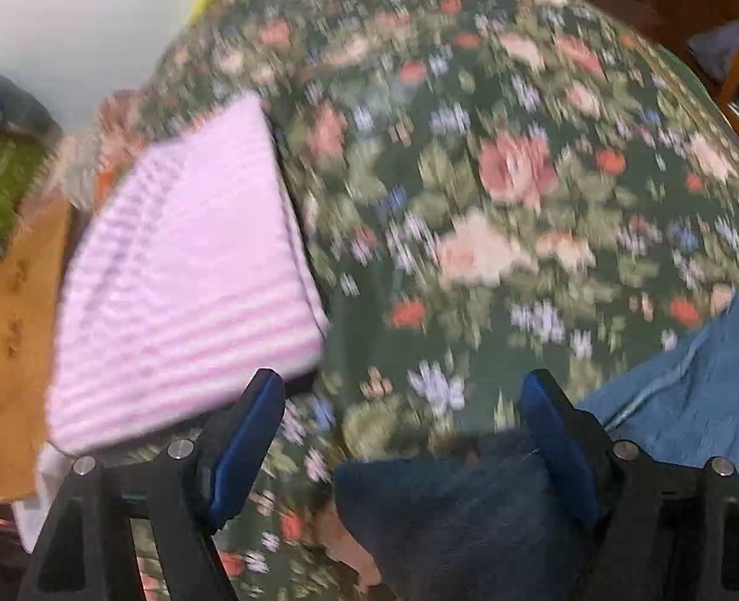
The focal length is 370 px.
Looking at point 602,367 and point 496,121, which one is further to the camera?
point 496,121

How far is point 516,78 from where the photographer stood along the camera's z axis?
23.7cm

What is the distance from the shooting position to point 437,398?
0.161 metres

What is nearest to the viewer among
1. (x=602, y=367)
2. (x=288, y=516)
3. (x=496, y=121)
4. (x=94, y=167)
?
(x=602, y=367)

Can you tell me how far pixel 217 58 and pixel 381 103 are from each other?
0.333 m

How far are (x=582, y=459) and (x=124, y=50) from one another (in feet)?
5.234

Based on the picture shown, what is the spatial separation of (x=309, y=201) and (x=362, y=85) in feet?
0.354

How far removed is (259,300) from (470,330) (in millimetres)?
117

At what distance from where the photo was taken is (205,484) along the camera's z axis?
6.7cm

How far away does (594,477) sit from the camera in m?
0.061

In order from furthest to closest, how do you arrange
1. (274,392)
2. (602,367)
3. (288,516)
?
(288,516) > (602,367) > (274,392)

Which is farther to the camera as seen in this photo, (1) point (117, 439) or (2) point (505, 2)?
(2) point (505, 2)

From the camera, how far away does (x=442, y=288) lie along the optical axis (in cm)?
20.4

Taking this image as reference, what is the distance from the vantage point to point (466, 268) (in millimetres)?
206

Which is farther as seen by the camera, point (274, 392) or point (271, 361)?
point (271, 361)

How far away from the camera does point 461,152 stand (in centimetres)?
23.0

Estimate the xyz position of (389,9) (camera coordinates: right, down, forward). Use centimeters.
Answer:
(1.6, -35.8, 35.4)

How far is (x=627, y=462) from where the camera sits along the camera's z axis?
61 millimetres

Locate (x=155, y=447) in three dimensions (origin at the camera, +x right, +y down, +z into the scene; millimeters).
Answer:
(-146, 100, 206)

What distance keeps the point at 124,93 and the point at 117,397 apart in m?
0.796

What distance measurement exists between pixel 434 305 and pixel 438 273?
0.023 metres

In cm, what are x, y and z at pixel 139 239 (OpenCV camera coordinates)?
(-18.9, -4.6, 25.8)

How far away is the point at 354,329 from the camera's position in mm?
199
